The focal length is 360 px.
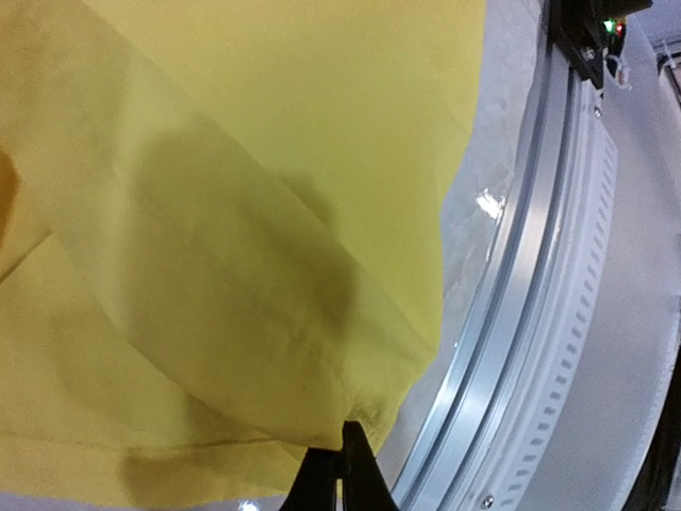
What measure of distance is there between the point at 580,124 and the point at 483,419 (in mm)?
204

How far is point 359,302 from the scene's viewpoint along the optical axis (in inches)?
4.52

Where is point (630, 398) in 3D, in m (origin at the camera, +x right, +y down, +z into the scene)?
(0.312, 0.158, 0.276)

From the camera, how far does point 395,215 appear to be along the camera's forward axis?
125 mm

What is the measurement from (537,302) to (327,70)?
160 mm

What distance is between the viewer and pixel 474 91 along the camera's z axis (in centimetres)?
14.6

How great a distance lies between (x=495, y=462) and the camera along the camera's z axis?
170 millimetres

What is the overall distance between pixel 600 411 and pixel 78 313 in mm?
358

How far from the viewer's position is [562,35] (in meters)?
0.189

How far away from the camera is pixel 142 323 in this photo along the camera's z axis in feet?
0.275

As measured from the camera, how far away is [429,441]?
14.9 cm

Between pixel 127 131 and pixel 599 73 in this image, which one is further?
pixel 599 73

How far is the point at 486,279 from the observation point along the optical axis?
0.160 metres

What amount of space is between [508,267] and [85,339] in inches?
6.96

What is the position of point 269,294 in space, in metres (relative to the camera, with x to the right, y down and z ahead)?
(-0.019, 0.013, 0.101)

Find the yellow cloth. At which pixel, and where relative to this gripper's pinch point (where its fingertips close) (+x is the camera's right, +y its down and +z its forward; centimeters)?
(235,245), offset (-2.8, -5.4, 0.5)

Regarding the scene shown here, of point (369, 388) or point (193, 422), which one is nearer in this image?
point (193, 422)
